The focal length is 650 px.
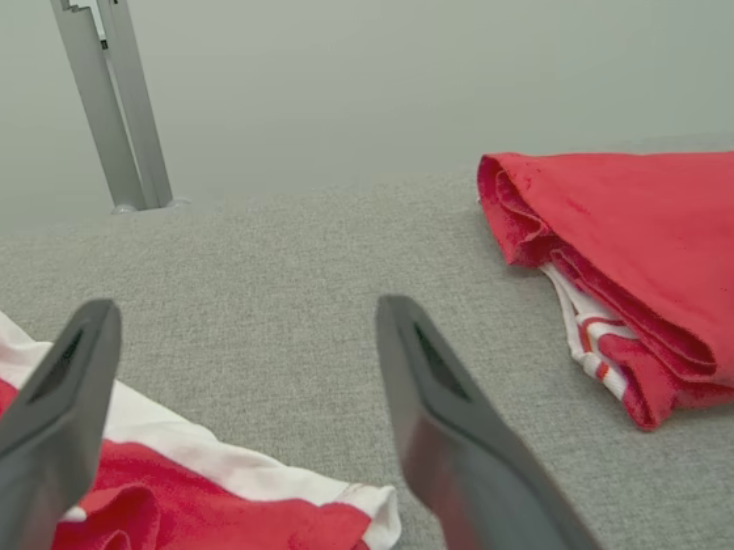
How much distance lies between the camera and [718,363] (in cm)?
23.3

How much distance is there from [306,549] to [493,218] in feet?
0.71

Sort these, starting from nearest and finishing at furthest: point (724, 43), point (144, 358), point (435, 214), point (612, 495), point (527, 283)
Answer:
point (612, 495)
point (144, 358)
point (527, 283)
point (435, 214)
point (724, 43)

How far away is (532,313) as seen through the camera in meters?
0.30

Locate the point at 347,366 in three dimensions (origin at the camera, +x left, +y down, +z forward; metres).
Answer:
(0.008, 0.038, 0.278)

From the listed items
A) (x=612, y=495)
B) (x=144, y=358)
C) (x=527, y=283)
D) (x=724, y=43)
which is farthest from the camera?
(x=724, y=43)

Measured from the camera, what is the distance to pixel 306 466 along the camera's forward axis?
0.23m

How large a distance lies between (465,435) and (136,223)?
365mm

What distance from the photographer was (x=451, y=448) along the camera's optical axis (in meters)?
0.08

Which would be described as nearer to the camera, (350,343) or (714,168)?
(350,343)

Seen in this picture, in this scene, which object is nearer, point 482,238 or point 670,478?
point 670,478

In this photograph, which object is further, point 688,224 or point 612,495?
point 688,224

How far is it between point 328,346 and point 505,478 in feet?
0.69

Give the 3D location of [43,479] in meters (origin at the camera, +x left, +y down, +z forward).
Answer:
(0.038, 0.025, 0.071)

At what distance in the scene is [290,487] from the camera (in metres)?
0.21

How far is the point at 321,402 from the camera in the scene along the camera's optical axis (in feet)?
0.85

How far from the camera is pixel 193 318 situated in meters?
0.31

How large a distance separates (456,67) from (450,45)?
0.083 ft

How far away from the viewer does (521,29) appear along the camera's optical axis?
706 millimetres

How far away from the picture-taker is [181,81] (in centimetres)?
67.5

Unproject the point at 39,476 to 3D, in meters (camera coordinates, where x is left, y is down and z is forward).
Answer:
(0.038, 0.024, 0.070)

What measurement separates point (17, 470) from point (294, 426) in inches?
7.33

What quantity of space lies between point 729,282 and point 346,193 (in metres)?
0.22
